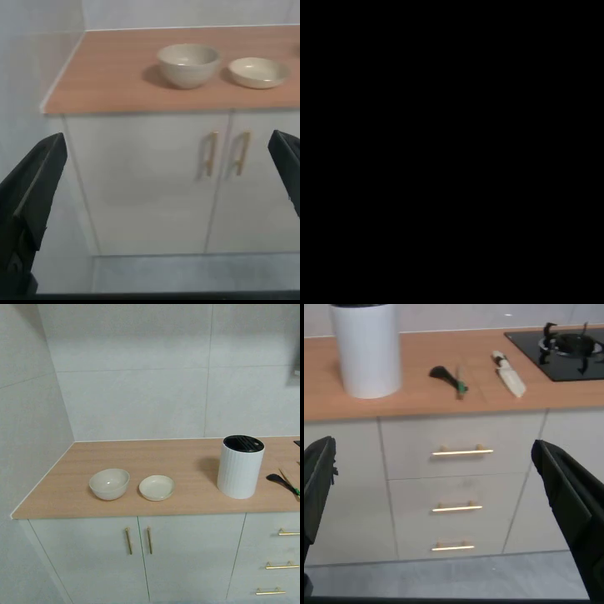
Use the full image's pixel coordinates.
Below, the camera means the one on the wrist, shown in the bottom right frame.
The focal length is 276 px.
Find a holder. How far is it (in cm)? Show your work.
Position in the image: (366, 347)
Endpoints: (339, 352), (399, 348)
Apparent size = √((399 − 339)² + (352 − 348)²) = 60 px
True size ≈ 12.4 cm
Distance = focal length × true size ÷ apparent size = 276 × 12.4 ÷ 60 = 57.0 cm
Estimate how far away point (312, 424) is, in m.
0.596
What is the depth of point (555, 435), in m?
0.678
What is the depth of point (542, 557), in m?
1.076
